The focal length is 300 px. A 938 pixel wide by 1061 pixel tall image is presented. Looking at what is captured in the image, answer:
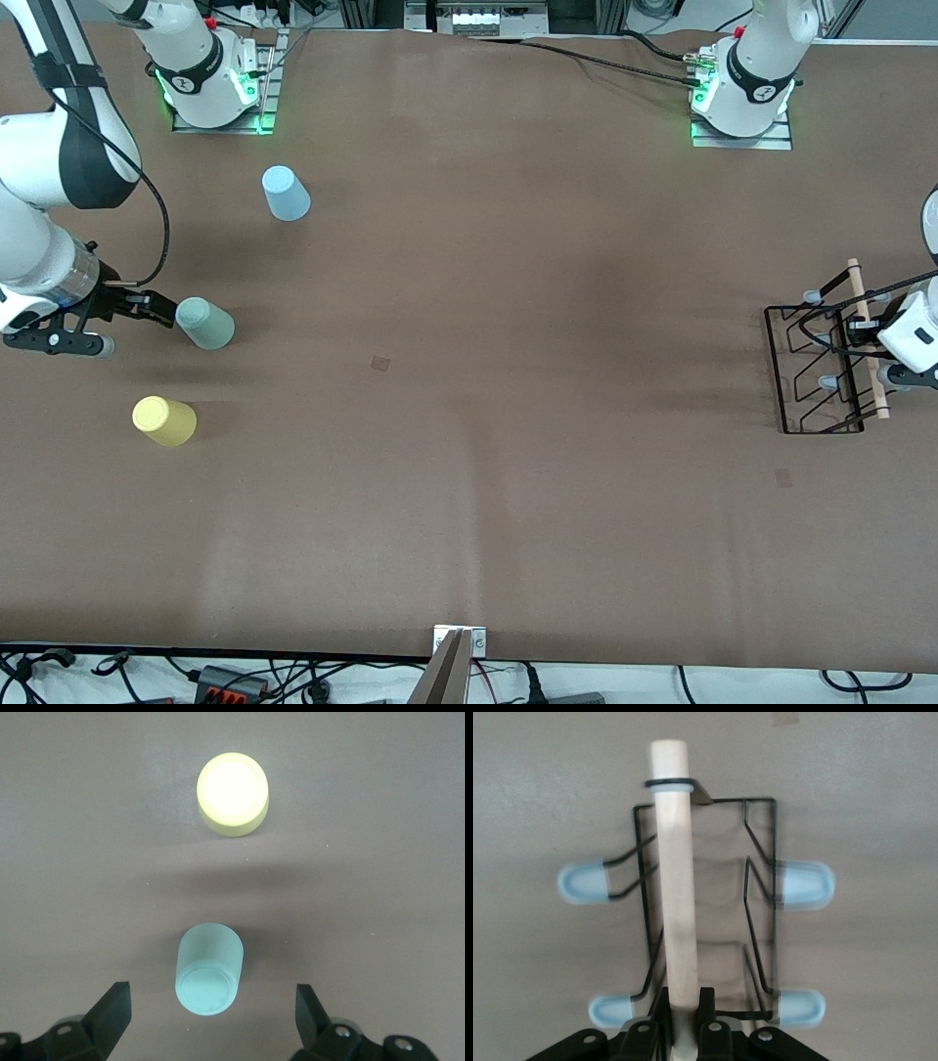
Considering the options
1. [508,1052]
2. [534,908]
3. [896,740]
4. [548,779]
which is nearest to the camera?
[896,740]

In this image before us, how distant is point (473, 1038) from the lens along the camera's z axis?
36.0 centimetres

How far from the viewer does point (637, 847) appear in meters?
0.29

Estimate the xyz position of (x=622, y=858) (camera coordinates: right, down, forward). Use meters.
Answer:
(-0.081, -0.027, 0.294)

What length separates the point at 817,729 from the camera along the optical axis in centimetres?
25.7

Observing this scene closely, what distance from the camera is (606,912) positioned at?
0.31m

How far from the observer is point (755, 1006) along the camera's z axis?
0.32 meters

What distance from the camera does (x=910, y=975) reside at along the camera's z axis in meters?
0.30

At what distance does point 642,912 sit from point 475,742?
0.726ft

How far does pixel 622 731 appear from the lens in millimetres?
269

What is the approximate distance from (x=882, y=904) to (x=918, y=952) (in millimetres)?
66

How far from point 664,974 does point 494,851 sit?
0.22m

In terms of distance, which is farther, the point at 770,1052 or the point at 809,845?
the point at 809,845

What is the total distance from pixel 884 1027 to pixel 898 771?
26.1cm

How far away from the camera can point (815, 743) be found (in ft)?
0.85

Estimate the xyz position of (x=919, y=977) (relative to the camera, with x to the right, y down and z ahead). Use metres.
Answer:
(0.220, 0.094, 0.302)

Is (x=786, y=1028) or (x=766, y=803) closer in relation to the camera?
(x=766, y=803)

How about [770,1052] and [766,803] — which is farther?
[766,803]

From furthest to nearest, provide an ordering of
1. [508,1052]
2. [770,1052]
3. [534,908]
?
[508,1052]
[534,908]
[770,1052]

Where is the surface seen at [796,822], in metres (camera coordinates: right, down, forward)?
(0.084, -0.059, 0.276)

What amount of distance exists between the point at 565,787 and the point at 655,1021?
247mm

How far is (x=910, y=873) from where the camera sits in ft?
0.92

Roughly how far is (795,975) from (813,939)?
0.04 meters
